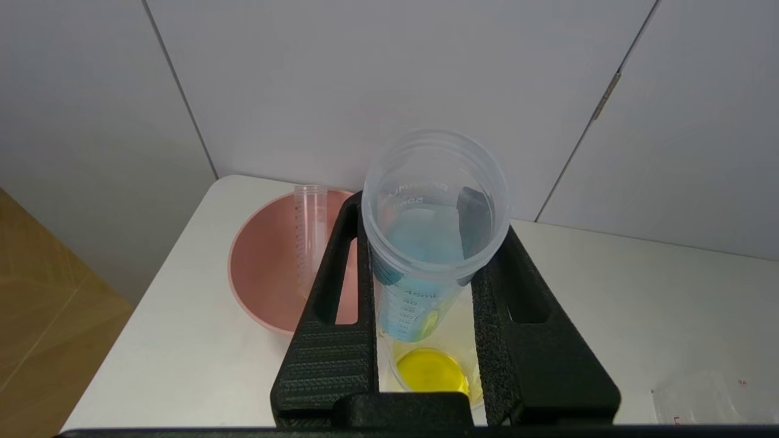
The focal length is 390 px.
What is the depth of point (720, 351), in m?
0.379
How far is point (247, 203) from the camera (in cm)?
47.4
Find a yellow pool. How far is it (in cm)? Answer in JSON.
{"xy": [432, 373], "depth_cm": 35.5}
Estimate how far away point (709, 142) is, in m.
0.346
